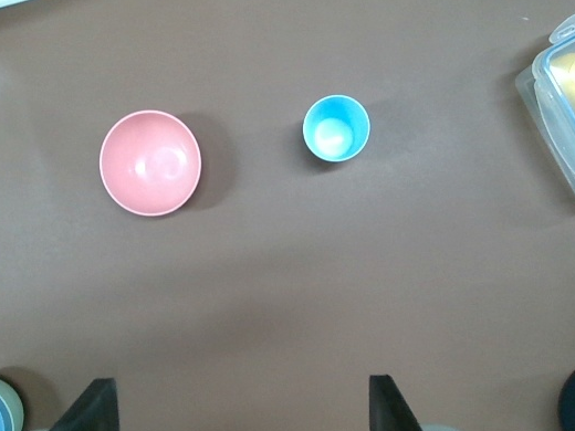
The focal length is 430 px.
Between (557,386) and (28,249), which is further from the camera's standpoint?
(28,249)

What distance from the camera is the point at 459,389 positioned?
0.58m

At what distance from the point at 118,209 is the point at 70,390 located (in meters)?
0.28

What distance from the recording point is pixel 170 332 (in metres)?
0.61

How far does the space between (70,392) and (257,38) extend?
0.58 m

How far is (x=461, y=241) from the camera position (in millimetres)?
577

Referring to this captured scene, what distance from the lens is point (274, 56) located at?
0.58m

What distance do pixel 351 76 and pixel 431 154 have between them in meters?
0.15

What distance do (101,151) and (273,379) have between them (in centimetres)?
39.0

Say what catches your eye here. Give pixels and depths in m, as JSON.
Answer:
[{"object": "green bowl", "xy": [14, 398], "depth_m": 0.595}]

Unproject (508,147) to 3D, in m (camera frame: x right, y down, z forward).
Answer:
(0.289, -0.089, 0.570)

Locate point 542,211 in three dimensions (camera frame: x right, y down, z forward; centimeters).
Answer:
(33.4, -0.5, 57.0)

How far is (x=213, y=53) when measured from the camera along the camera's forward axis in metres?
0.59

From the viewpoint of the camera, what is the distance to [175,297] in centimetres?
60.4

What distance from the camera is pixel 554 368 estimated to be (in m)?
0.58

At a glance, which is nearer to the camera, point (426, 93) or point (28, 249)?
point (426, 93)

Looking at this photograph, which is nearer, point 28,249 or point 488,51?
point 488,51

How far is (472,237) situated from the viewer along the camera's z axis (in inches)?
22.68
